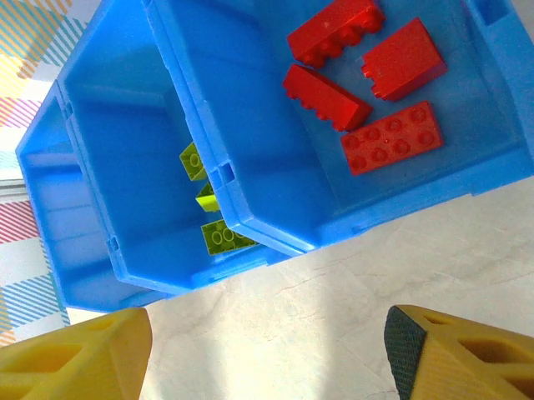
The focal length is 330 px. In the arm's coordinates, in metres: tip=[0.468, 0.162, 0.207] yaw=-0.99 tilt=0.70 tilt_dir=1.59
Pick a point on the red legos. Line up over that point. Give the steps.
Red legos: pixel (367, 75)
Spot straight below the gripper: (414, 224)
Offset right in the image ≈ -0.025 m
Offset up in the image ≈ 0.105 m
Image right, in the arm's axes = (cos(yaw), sin(yaw)) = (cos(-0.99), sin(-0.99)) = (0.549, -0.836)
Image up, in the arm's axes = (-sin(yaw), cos(yaw)) = (0.836, 0.549)
Move = offset right × image right + offset up × image up = -0.025 × (0.549, -0.836) + 0.105 × (0.836, 0.549) = (0.074, 0.079) m
Goal = tip + move = (0.468, 0.162) + (0.074, 0.079) = (0.542, 0.241) m
Length of the move = √(0.074² + 0.079²) = 0.108 m
Lined up to begin with (within 0.02 m)? 0.108 ≥ 0.02, so no
